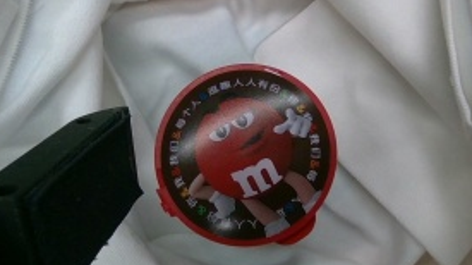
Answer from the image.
The Euclidean distance from the cartoon printed lid at (x=248, y=147) to the white tote bag at (x=88, y=7) measures 0.106 m.
The span of the cartoon printed lid from edge to edge is 0.062 m.
